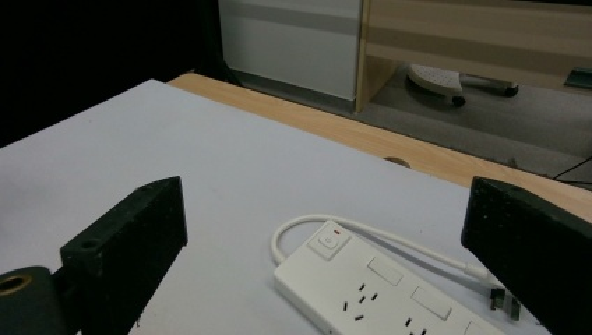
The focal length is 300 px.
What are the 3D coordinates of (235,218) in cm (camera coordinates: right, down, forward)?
(-7.2, 6.1, 36.2)

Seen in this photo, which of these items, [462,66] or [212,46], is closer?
[462,66]

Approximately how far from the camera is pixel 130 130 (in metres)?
0.52

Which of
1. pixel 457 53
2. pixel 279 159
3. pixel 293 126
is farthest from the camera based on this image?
pixel 457 53

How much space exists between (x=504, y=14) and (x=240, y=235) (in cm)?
132.6

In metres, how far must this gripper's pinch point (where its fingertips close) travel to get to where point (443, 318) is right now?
0.20

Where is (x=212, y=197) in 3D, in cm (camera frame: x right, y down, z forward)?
(-10.6, 3.9, 39.1)

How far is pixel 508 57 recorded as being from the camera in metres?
1.20

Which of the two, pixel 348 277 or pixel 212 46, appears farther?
pixel 212 46

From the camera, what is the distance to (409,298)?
0.26 m

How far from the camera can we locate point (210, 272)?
1.017 feet

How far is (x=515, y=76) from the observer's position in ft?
3.98

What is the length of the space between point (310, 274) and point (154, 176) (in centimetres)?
27.5

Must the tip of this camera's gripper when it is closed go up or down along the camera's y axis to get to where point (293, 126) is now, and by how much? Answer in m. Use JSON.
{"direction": "up", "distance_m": 0.079}

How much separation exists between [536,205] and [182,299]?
0.976ft

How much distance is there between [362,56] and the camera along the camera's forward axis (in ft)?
4.78

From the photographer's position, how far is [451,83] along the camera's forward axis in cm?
171.3

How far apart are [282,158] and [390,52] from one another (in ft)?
3.95

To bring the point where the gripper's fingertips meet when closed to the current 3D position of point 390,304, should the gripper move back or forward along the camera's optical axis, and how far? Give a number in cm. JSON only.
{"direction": "forward", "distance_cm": 13.9}

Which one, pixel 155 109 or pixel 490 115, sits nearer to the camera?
pixel 155 109

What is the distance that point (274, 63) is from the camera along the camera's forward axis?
1732 mm

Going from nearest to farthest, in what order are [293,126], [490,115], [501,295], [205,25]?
[501,295] < [293,126] < [205,25] < [490,115]

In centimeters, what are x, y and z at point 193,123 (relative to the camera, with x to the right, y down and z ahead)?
(-17.8, -7.6, 52.8)

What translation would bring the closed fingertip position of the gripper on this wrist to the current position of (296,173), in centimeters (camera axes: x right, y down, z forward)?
(-0.7, 0.2, 30.4)

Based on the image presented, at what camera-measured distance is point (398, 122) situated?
1.64 meters

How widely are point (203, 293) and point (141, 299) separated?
0.24 m
